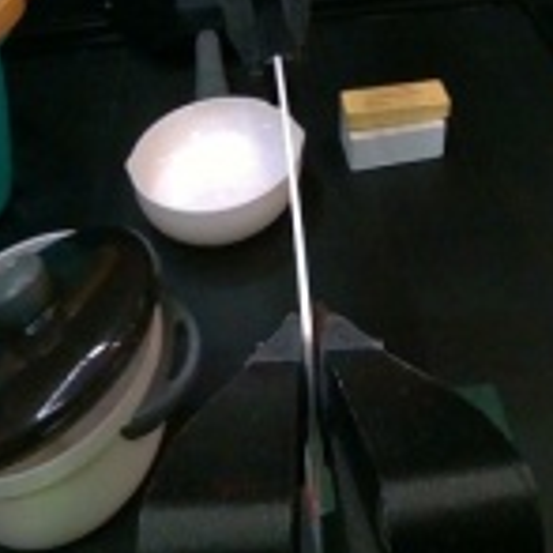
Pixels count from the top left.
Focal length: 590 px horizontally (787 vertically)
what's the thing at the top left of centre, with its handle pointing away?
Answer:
a small saucepan
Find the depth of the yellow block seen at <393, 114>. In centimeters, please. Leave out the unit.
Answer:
33
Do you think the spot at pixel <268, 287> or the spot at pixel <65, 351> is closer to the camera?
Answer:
spot at pixel <65, 351>
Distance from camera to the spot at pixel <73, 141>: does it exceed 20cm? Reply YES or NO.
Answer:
YES
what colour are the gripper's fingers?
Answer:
The gripper's fingers are black.
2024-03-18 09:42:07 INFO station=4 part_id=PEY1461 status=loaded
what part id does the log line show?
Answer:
PEY1461
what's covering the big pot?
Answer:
a dark, shiny lid
